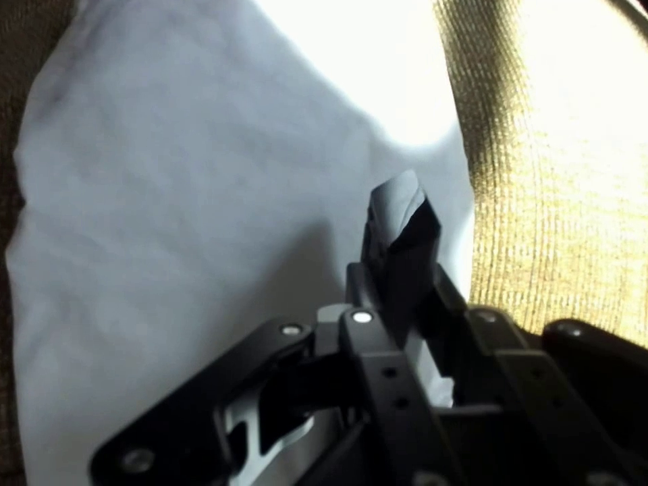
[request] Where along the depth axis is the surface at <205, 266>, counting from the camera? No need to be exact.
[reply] approx. 0.19 metres
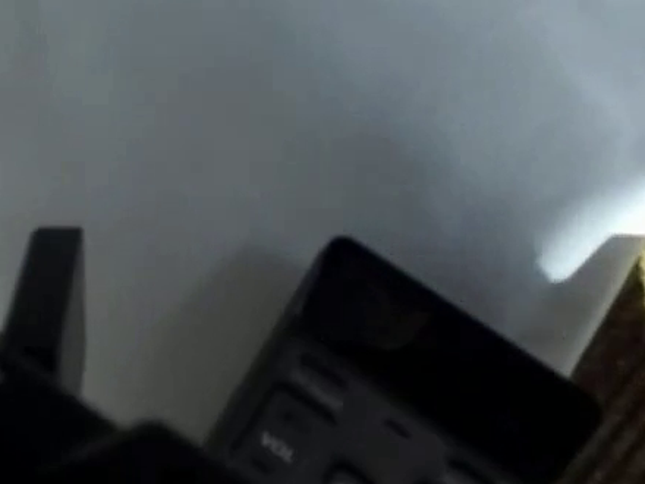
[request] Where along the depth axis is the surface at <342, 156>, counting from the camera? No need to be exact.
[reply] approx. 0.18 metres
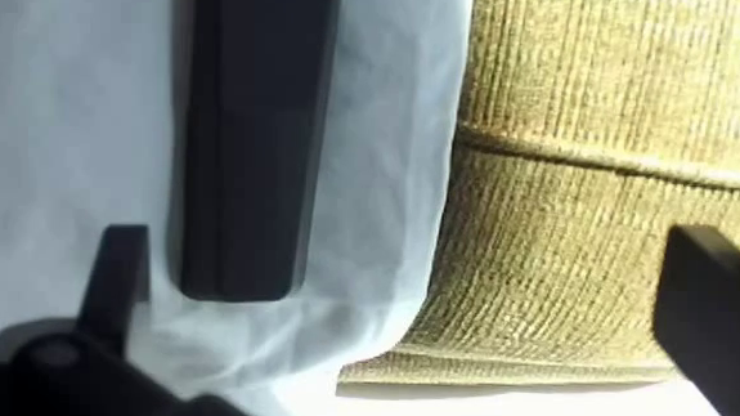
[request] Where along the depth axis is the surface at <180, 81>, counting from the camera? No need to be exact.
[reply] approx. 0.29 metres
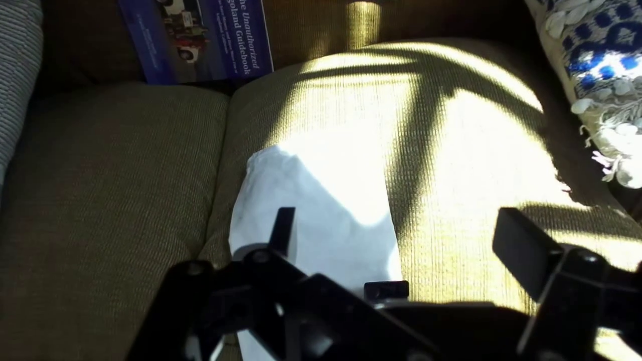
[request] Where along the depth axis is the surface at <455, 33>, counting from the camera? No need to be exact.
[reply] approx. 0.61 metres
